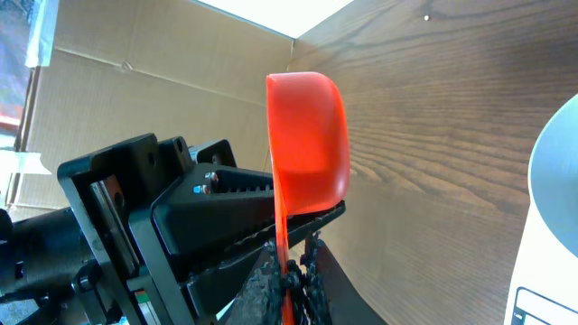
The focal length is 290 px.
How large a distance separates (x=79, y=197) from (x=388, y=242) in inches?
14.34

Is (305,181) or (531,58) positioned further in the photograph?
(531,58)

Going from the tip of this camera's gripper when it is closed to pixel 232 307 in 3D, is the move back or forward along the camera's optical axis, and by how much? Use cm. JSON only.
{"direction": "back", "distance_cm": 3.4}

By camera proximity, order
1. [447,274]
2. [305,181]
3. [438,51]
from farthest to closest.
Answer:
[438,51]
[447,274]
[305,181]

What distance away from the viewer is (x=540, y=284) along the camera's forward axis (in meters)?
0.21

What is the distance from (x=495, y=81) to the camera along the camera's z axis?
0.976ft

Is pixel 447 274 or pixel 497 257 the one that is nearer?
pixel 497 257

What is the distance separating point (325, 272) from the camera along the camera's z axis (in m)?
0.07

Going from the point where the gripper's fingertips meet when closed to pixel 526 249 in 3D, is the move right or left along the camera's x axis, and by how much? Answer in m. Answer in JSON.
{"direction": "right", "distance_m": 0.188}

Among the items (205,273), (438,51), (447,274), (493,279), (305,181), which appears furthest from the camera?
(438,51)

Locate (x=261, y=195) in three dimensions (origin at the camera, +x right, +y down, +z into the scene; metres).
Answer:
(-0.010, 0.014, 0.121)

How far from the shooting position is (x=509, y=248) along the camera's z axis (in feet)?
0.84

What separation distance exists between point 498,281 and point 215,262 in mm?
270

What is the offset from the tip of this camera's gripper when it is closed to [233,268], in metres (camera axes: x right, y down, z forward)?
(-0.021, 0.008, 0.021)

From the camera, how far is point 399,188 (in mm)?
387

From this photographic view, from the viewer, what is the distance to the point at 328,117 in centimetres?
9.1

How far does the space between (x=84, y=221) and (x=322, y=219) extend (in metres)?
0.09

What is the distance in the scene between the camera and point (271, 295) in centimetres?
6.6

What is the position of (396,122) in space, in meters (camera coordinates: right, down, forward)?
(0.157, -0.055, 0.416)

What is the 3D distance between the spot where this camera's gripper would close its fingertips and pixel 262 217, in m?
0.03

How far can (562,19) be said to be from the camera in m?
0.26

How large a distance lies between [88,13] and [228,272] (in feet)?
2.71

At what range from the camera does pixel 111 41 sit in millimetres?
710

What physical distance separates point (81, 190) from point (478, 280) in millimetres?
324

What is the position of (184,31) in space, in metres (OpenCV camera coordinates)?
(-0.265, -0.339, 0.762)

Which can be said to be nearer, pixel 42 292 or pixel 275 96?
pixel 275 96
